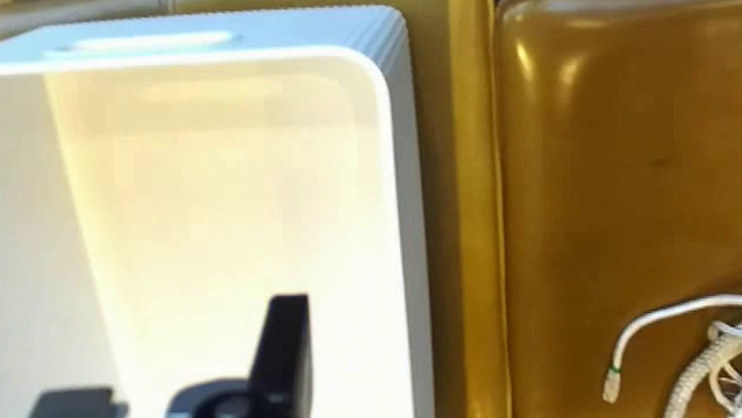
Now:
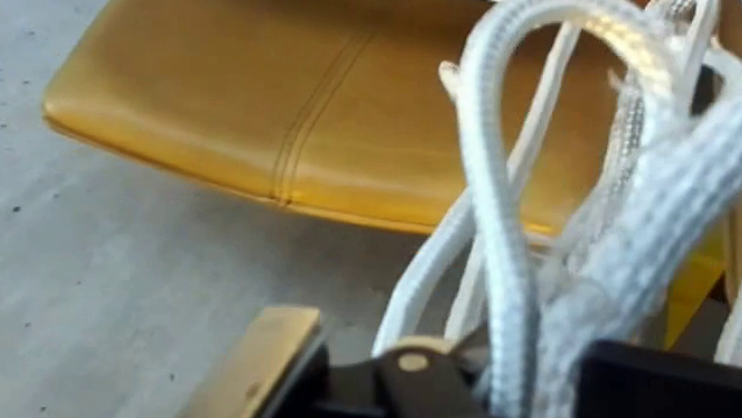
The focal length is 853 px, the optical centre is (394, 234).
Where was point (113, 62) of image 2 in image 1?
out of view
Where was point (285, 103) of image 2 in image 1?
out of view
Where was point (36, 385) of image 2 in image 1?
out of view
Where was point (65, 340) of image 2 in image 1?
out of view
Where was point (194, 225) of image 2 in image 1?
out of view
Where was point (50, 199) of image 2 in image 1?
out of view
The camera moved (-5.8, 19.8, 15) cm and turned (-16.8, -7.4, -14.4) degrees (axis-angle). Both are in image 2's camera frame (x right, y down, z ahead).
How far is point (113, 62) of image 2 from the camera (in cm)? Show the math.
Match in image 1: out of view, so can't triangulate
Estimated depth ~ 53.8 cm
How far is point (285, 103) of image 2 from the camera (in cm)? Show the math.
Match in image 1: out of view, so can't triangulate
Estimated depth ~ 51.8 cm
